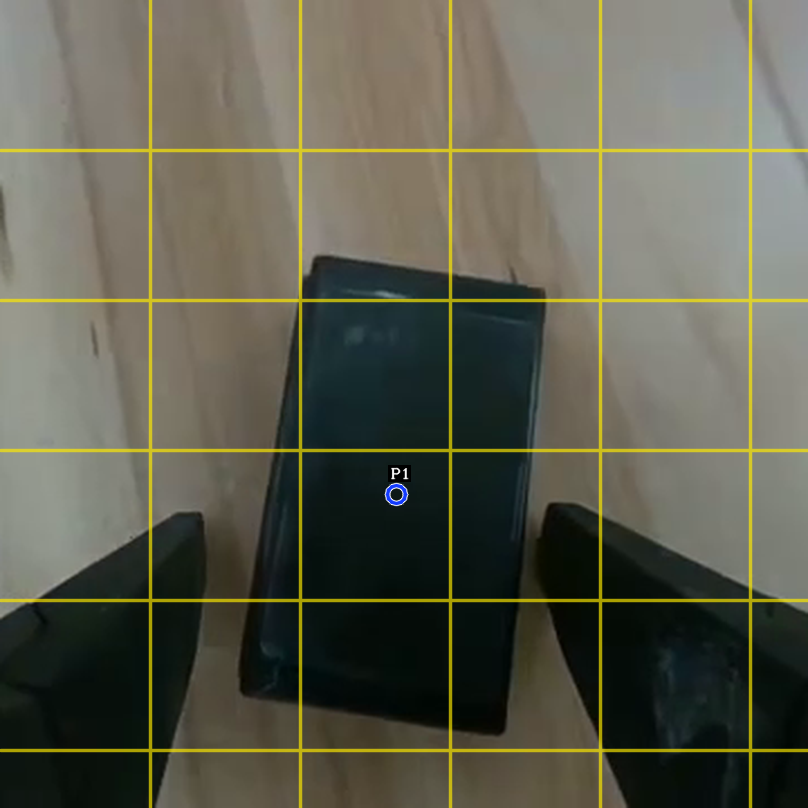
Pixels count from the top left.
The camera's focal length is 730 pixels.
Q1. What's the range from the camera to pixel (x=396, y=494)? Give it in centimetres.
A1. 9.5 cm

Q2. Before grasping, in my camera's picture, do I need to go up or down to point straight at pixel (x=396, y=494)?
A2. Up

